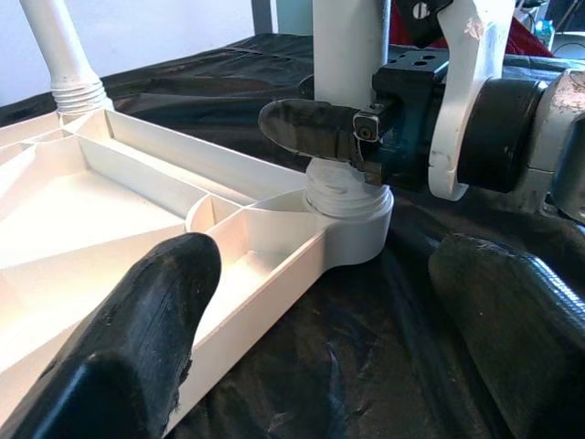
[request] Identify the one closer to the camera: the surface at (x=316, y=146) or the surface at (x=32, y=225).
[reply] The surface at (x=316, y=146)
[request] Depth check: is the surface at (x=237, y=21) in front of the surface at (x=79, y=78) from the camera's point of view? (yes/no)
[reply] No
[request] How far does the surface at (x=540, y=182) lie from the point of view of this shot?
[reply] 142 mm
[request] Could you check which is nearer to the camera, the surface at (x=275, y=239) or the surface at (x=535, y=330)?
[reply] The surface at (x=535, y=330)
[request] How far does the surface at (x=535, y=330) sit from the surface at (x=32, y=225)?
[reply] 279 mm
